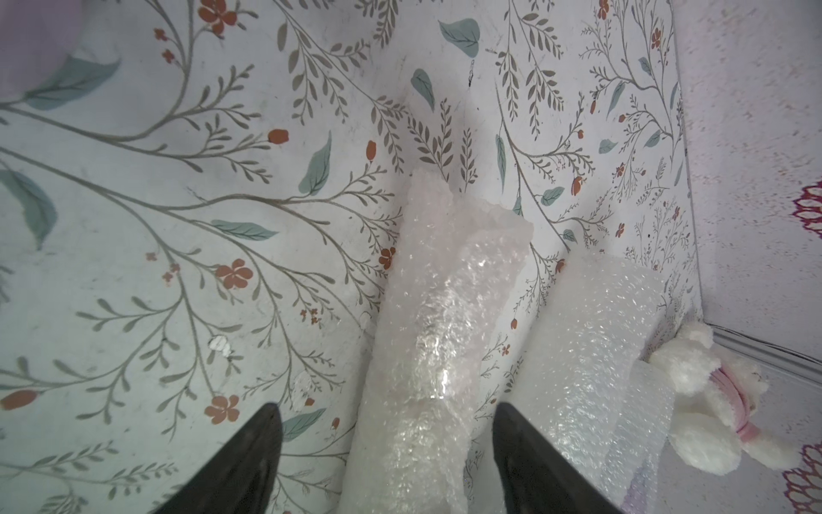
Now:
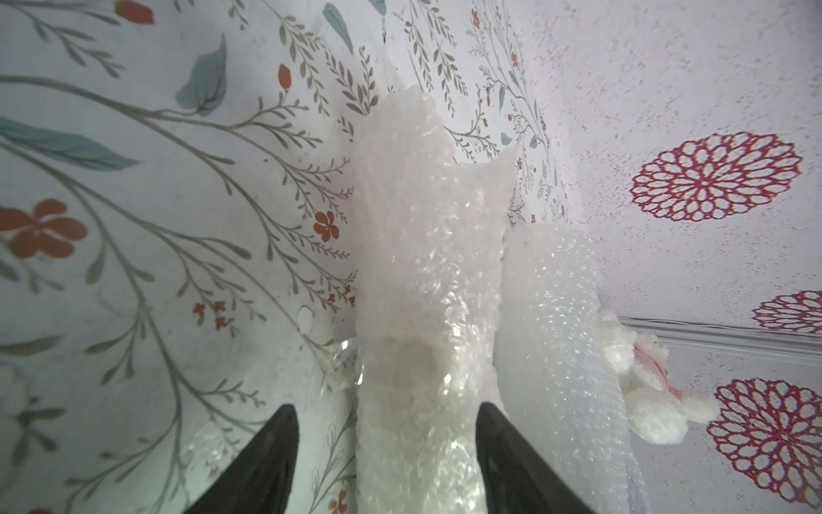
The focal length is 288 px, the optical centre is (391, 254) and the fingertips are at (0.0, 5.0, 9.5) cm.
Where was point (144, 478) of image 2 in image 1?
[273, 392]
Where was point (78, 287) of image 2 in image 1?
[248, 302]
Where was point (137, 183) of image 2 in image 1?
[276, 244]
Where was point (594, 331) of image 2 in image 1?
[626, 367]
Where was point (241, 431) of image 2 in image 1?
[320, 377]
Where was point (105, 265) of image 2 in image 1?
[260, 290]
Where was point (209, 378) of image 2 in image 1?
[306, 349]
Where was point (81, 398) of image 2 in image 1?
[250, 352]
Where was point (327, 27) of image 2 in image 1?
[413, 93]
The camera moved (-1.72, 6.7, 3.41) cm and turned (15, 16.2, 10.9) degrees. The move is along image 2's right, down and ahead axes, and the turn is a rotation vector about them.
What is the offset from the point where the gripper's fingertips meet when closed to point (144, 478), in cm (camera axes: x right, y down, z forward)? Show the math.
In image 1: (273, 392)
Lens distortion: small, but non-square pixels can throw off triangulation
Depth ≈ 8.6 cm
Right of the camera ≈ -7.4 cm
Down from the camera ≈ 6.3 cm
From the fingertips = (right, down, depth) − fingertips = (-7.4, 6.3, 8.6) − (0.0, 5.0, 9.5) = (-7.4, 1.3, -0.9) cm
If I closed now, would that point be between the fingertips? no
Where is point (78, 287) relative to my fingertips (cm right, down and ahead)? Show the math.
In image 1: (248, 302)
Lens distortion: small
Corrected for the turn = (248, 302) rotated by (-15, -16.2, -10.9) degrees = (126, 453)
Shift in y = 453 − 287 = 166 px
Pixels from centre = 453 − 254 = 199 px
Depth = (focal length × move down − pixels from centre × move ahead) / shift = (288 × 6.7 − 199 × 3.41) / 166 = (1929.6 − 678.59) / 166 = 1251.01 / 166 = 7.5 cm
Right of the camera = (x − centre x) × depth / focal length = (78 − 391) × 7.5 / 288 = -8.2 cm
Down from the camera = (y − centre y) × depth / focal length = (287 − 254) × 7.5 / 288 = 0.9 cm
From the fingertips = (right, down, depth) − fingertips = (-8.2, 0.9, 7.5) − (0.0, 5.0, 9.5) = (-8.2, -4.1, -2.0) cm
If I closed now, would that point be between the fingertips? no
